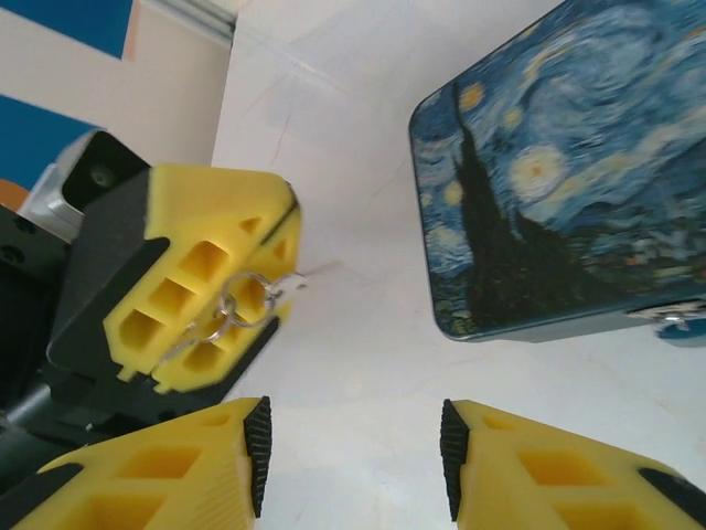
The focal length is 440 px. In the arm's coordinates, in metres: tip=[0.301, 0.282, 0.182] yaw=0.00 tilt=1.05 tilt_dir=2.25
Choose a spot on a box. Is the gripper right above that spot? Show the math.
Box: pixel (574, 177)
Where the gripper would land: (619, 403)
Error right in the picture ≈ 0.019 m (measured parallel to the ground, though from here the point appears left of the landing spot)
Error up in the picture ≈ 0.085 m
Picture right, in the arm's axes = (cos(yaw), sin(yaw)) = (cos(0.00), sin(0.00)) = (1.000, 0.000)
Picture up, in the arm's axes = (-sin(yaw), cos(yaw)) = (0.000, 1.000)
Move = error right · picture right + error up · picture up = 0.019 · (1.000, 0.000) + 0.085 · (0.000, 1.000) = (0.019, 0.085) m
Goal = tip + move = (0.301, 0.282) + (0.019, 0.085) = (0.320, 0.367) m
Distance to move = √(0.019² + 0.085²) = 0.087 m
Lined up (within 0.02 m)? 0.087 ≥ 0.02, so no
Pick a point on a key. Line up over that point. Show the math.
Key: pixel (276, 287)
Where the gripper would land: (619, 403)
Error right in the picture ≈ -0.035 m
Error up in the picture ≈ 0.035 m
Picture right, in the arm's axes = (cos(yaw), sin(yaw)) = (cos(0.00), sin(0.00)) = (1.000, 0.000)
Picture up, in the arm's axes = (-sin(yaw), cos(yaw)) = (0.000, 1.000)
Move = error right · picture right + error up · picture up = -0.035 · (1.000, 0.000) + 0.035 · (0.000, 1.000) = (-0.035, 0.035) m
Goal = tip + move = (0.301, 0.282) + (-0.035, 0.035) = (0.266, 0.317) m
Distance to move = √((-0.035)² + 0.035²) = 0.049 m
Lined up already (within 0.02 m)? 0.049 ≥ 0.02, so no
